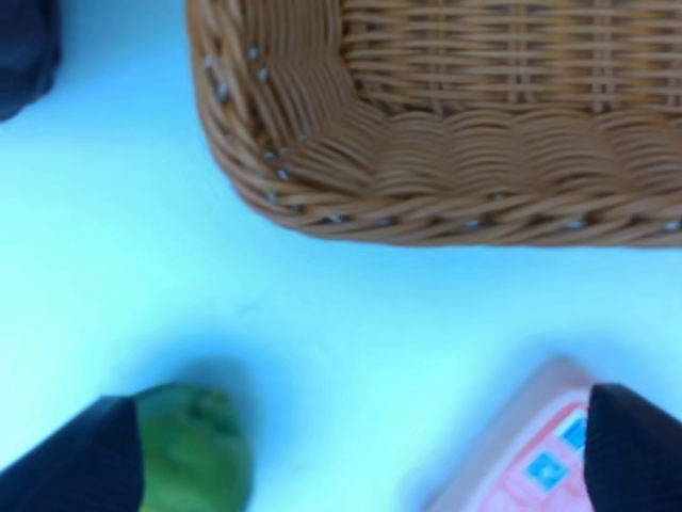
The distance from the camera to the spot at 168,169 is 23.8 cm.
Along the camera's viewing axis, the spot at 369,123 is 20.2 cm out.
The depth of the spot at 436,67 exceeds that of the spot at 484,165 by 2.8 cm.
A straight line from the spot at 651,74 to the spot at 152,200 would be 17.6 cm long.
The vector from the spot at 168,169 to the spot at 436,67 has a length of 10.3 cm.
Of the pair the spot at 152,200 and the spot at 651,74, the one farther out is the spot at 152,200.
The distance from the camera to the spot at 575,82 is 20.8 cm.
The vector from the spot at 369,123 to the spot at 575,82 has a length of 6.8 cm.
